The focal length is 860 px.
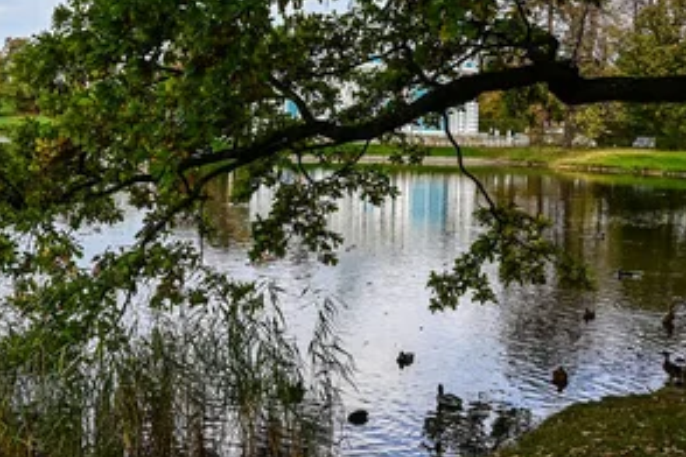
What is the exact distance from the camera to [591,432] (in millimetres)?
7291

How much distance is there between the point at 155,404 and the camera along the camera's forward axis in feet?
25.2

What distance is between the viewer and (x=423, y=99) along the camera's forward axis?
26.8 feet

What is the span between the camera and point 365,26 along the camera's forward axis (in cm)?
862

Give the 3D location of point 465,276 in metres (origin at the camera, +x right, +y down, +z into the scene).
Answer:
(1.33, 0.52, 9.86)

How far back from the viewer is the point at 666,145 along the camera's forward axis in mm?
47121

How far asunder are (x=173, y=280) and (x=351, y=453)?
2.76 m

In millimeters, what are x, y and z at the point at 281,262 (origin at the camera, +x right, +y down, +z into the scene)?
(-1357, 726, 18659)

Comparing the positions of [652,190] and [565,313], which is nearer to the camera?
[565,313]

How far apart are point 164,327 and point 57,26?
161 inches

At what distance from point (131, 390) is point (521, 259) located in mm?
4649

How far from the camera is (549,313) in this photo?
15.7m

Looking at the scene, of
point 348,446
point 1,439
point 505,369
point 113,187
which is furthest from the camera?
point 505,369

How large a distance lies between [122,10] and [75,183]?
2119 millimetres

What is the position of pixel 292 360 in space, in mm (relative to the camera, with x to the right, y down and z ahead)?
(-551, 1405, 9294)

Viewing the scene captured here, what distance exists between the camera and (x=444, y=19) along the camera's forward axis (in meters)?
5.46

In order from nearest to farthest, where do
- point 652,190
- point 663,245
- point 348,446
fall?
point 348,446, point 663,245, point 652,190

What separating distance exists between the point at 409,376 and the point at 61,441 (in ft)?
20.5

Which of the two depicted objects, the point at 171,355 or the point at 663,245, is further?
the point at 663,245

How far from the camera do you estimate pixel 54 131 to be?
6.83 metres

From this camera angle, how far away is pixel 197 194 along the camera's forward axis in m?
7.68

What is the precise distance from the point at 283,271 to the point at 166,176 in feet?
38.0
